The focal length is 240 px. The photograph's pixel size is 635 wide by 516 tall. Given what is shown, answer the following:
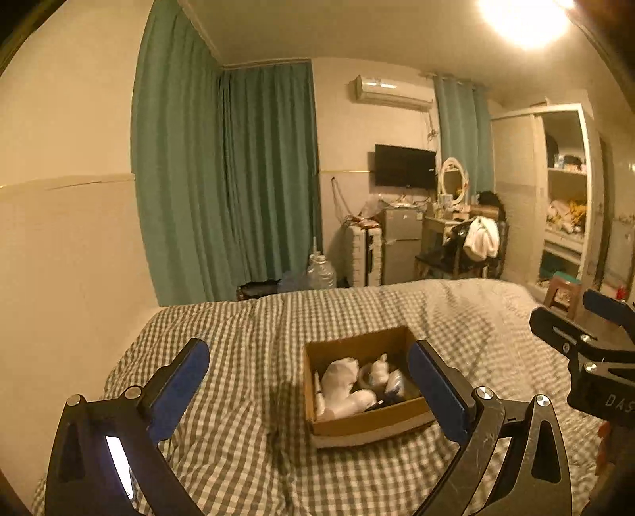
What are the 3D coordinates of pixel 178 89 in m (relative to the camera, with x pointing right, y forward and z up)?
(-0.811, 1.038, 1.126)

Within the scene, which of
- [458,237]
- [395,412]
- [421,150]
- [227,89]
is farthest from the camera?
[421,150]

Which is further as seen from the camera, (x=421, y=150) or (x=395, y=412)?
(x=421, y=150)

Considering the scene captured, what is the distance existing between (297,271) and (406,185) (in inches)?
58.80

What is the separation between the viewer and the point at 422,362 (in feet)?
0.31

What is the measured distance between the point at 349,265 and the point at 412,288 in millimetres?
1561

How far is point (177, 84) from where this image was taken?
1.01 metres

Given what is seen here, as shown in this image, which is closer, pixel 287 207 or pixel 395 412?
pixel 395 412

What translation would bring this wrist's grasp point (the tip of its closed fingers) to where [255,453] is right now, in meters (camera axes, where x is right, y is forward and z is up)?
(-0.082, 0.164, -0.246)

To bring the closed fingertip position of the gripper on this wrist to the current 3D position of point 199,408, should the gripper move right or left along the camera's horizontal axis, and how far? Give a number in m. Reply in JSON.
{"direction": "left", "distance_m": 0.192}

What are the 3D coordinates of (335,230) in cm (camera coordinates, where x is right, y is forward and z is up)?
(27.7, 250.3, 42.0)

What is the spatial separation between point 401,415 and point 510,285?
89.3 centimetres

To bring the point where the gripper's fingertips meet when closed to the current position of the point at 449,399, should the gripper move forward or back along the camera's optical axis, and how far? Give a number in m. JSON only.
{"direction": "back", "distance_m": 0.061}

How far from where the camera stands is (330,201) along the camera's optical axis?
241.1cm

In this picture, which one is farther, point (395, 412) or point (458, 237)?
point (458, 237)

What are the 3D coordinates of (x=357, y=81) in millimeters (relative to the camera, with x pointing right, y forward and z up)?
(509, 1956, 1981)

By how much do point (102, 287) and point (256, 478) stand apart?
65.1 centimetres

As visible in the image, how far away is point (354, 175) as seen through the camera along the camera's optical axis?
232.9 centimetres

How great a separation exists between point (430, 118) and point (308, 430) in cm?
300.4

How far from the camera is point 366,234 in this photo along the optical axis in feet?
6.82

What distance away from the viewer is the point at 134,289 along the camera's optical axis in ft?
2.34

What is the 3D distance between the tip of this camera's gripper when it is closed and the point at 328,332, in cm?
51.4

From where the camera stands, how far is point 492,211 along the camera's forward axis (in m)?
2.08

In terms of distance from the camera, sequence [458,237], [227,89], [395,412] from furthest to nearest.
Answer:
[227,89] → [458,237] → [395,412]

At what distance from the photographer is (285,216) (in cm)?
240.6

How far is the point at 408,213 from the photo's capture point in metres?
2.10

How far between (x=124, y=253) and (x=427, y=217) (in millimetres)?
2523
